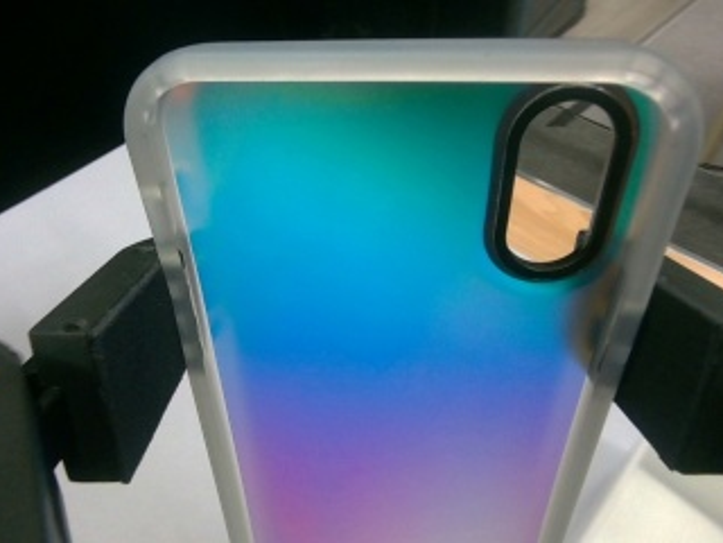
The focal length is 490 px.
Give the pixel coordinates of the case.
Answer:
(376, 295)

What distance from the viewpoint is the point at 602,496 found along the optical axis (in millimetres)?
297

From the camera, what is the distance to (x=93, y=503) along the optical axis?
0.32m

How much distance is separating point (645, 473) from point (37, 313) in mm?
479

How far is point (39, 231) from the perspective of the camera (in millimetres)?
488

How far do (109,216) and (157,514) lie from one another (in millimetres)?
309

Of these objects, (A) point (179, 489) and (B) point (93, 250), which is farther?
(B) point (93, 250)

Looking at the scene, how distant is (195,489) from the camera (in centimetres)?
32.3

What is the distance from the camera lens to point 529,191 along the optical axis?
501mm

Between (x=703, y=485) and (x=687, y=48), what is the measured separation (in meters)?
2.08

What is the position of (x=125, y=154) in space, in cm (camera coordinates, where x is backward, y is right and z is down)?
(-55.5, -27.2, -13.4)

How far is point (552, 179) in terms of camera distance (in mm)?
1452

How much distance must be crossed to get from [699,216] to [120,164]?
141.8cm

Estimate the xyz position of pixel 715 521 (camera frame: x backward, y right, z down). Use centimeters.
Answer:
(-27.1, 19.2, 13.6)

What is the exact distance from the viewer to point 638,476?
289 millimetres

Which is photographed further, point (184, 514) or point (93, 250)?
point (93, 250)

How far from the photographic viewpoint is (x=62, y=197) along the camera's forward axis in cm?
51.8
